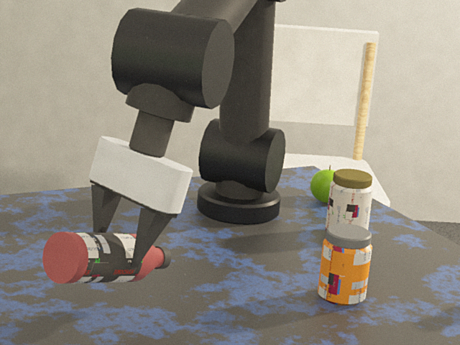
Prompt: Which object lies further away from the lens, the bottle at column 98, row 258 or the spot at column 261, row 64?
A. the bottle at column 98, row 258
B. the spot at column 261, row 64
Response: B. the spot at column 261, row 64

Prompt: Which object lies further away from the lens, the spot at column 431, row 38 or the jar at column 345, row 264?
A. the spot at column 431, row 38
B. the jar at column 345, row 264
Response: A. the spot at column 431, row 38

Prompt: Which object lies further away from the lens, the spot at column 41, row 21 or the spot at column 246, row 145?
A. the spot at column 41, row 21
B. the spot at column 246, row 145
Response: A. the spot at column 41, row 21

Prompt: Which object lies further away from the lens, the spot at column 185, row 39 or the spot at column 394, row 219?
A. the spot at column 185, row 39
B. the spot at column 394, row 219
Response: B. the spot at column 394, row 219

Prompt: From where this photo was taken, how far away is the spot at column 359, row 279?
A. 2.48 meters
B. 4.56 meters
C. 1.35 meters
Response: C. 1.35 meters

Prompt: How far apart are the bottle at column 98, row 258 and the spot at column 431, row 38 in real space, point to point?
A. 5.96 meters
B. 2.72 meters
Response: B. 2.72 meters

